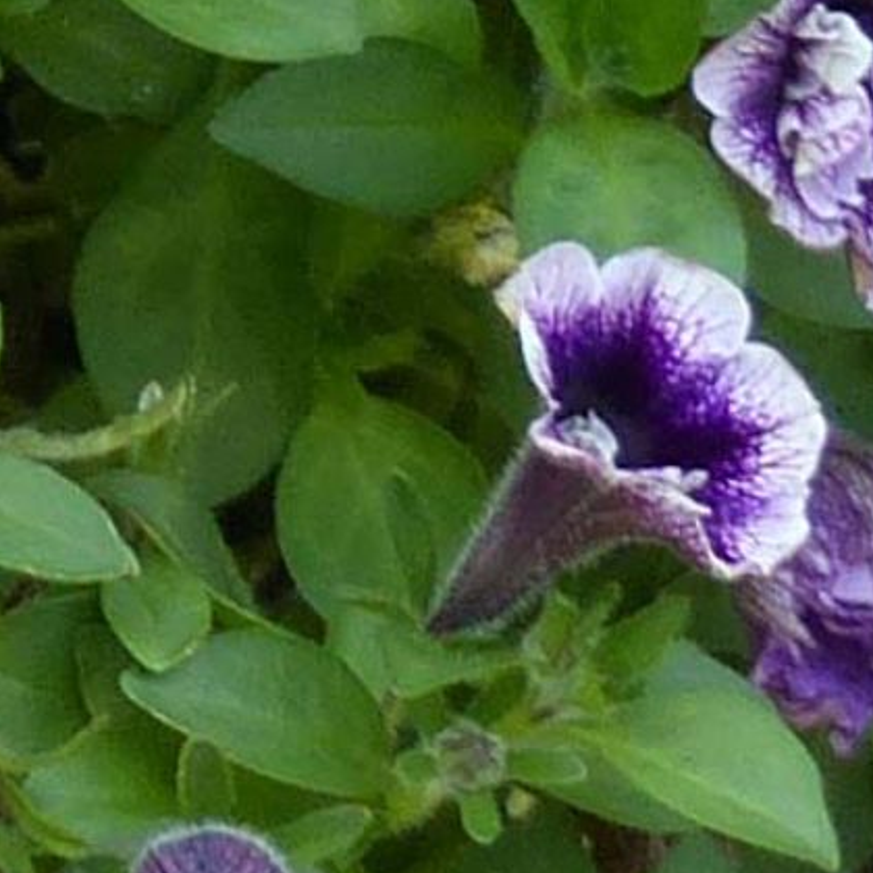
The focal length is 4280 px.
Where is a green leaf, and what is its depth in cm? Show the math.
Location: (202, 306)
Edge pixels: (173, 136), (235, 493)
Span in the image = √((235 − 173)² + (493 − 136)²) = 362 px
True span ≈ 5.2 cm
Distance = focal length × true span / span in the image = 4280 × 5.2 / 362 = 61.5 cm
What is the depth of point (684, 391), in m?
0.55
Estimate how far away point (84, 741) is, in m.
0.58
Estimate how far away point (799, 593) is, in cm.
60.6
